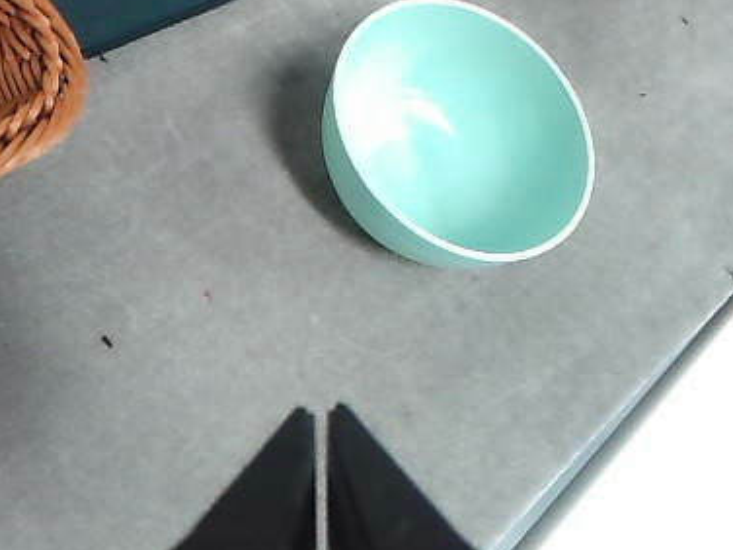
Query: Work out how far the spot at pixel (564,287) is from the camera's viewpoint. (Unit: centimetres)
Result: 42.6
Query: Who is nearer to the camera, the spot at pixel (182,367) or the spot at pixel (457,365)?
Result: spot at pixel (182,367)
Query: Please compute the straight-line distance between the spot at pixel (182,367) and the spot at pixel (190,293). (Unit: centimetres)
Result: 3.0
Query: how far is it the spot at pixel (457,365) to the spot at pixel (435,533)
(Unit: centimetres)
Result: 29.9
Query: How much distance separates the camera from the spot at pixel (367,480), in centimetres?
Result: 9.9
